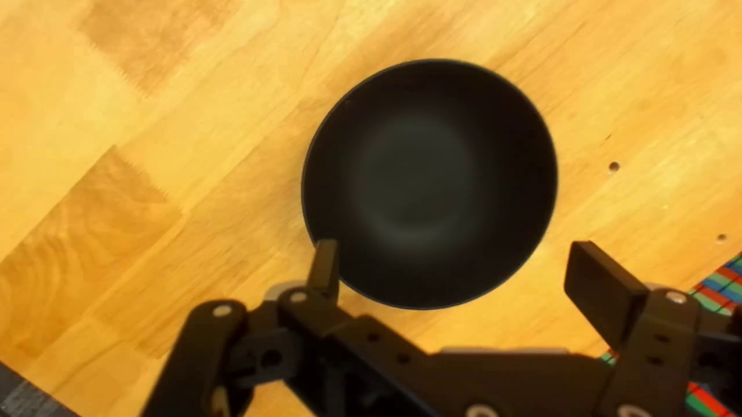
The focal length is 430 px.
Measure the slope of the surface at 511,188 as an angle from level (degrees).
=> 50°
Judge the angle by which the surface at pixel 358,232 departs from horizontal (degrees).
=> 46°
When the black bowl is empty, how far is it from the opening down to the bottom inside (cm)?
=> 5 centimetres
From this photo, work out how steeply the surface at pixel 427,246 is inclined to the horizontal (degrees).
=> 30°
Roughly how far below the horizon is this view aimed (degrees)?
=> 74°
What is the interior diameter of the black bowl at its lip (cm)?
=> 18 centimetres
